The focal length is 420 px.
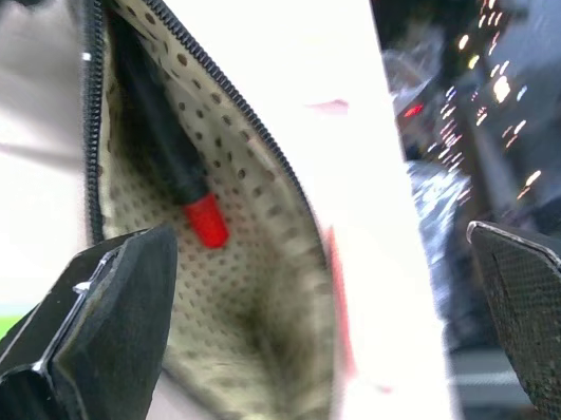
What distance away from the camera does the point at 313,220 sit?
170mm

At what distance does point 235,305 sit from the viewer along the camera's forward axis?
8.57 inches

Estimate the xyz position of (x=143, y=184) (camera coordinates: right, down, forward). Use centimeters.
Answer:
(-5.9, -1.1, 17.9)

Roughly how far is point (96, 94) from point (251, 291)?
0.127m

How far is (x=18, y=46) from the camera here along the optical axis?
16.5 centimetres

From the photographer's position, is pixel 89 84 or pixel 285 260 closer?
pixel 89 84

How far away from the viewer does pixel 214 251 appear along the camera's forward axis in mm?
207

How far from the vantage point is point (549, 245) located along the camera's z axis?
0.077 meters

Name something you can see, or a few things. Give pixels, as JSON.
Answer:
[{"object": "red marker", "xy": [169, 157]}]

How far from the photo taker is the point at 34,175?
0.166 metres

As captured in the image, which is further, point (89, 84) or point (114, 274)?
point (89, 84)

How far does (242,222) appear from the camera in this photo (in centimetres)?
19.1

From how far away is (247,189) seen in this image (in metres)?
0.176

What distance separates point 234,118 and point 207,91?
0.044 ft

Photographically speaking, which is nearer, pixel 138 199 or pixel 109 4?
pixel 109 4

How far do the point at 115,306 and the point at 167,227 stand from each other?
0.105 feet

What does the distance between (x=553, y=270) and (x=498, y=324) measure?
0.085 feet

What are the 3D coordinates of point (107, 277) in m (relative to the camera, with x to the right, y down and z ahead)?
(-0.029, 0.011, 0.069)
